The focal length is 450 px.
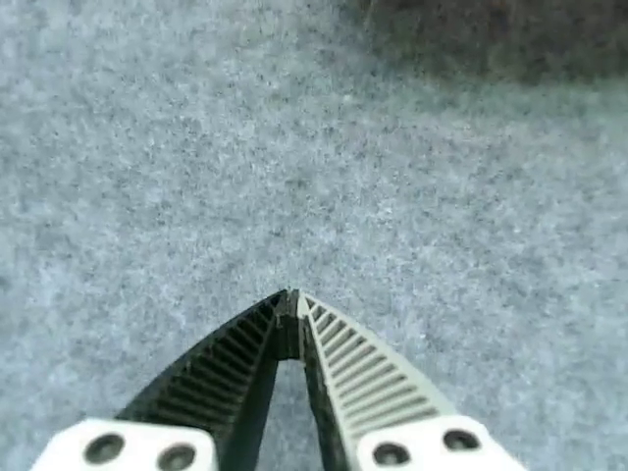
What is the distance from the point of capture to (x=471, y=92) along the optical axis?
13.9 cm

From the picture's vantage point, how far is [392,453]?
0.261 ft

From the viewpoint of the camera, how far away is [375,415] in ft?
0.299

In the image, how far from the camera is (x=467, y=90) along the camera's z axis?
0.139m
